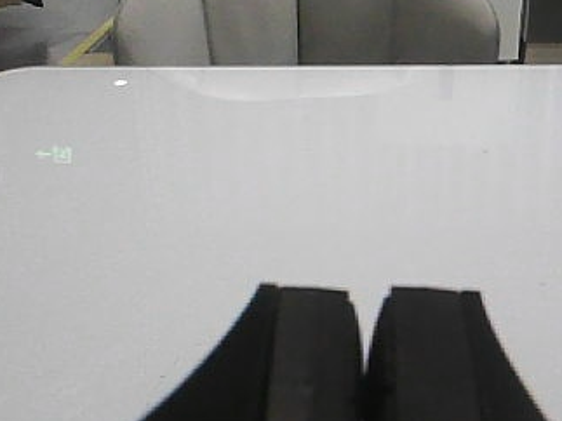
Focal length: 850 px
**Find out if the surface at (312, 197) is farther than 0.28 meters from the camera
A. No
B. Yes**
B. Yes

**Along the viewing direction, how far away is the surface at (140, 327)?
A. 0.469 meters
B. 0.964 meters
C. 0.111 meters
D. 0.228 meters**
A. 0.469 meters

**I need the depth offset of the surface at (441, 40) relative to the surface at (463, 354), please.
A. 1.856 meters
B. 0.977 meters**
B. 0.977 meters

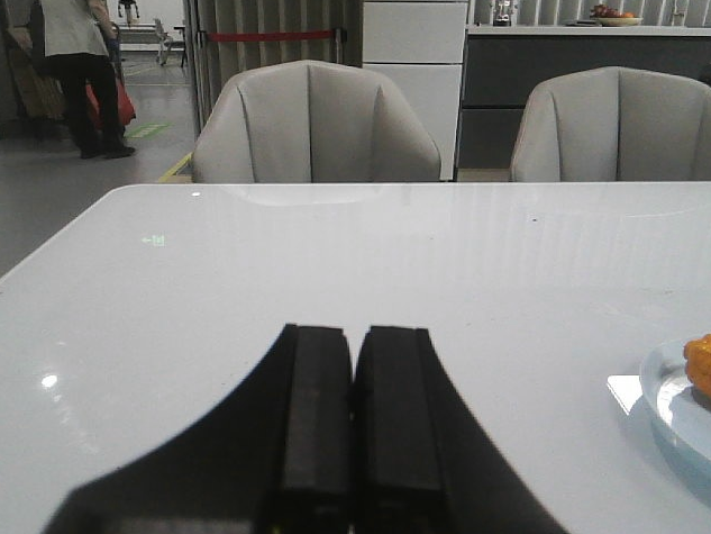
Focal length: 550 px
**Find out if the surface at (136, 481) is farther than 0.09 meters from the camera
A. No
B. Yes**
A. No

**Along the viewing direction, how far away is the surface at (19, 419)?
A. 0.186 meters
B. 0.797 meters
C. 0.385 meters**
C. 0.385 meters

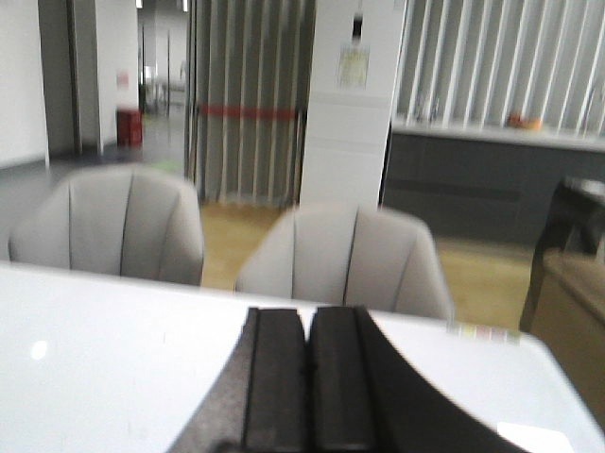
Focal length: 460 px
**Find out if the surface at (404, 306) is farther than 0.7 meters from the camera
A. Yes
B. No**
A. Yes

**Along the viewing direction, how far away is the surface at (393, 337)?
A. 0.458 meters
B. 0.244 meters
C. 0.130 meters
D. 0.861 meters**
D. 0.861 meters

